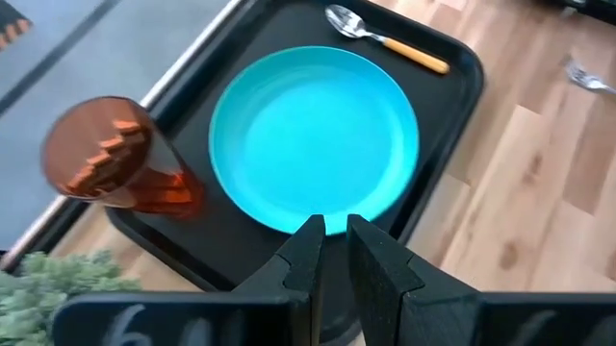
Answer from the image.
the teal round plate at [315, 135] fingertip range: 31.2 centimeters
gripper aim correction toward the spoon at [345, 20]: 4.0 centimeters to the right; 11.5 centimeters up
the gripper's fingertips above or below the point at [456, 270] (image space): above
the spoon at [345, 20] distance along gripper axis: 41.4 centimeters
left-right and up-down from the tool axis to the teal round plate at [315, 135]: 0.5 centimeters to the left; 3.5 centimeters down
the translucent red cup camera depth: 30.1 centimeters
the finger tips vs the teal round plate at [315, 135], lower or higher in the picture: lower
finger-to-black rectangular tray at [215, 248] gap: 29.6 centimeters
